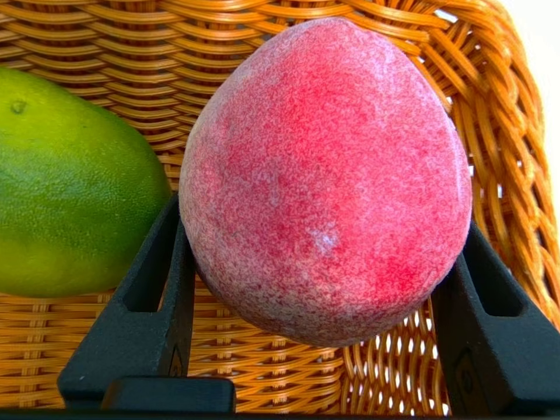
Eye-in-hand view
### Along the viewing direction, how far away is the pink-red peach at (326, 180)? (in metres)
0.073

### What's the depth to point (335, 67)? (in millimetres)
77

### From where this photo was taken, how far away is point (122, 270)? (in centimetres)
11.4

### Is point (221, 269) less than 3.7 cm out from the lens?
no

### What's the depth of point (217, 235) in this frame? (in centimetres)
8.2

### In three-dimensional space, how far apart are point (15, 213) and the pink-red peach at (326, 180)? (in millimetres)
74

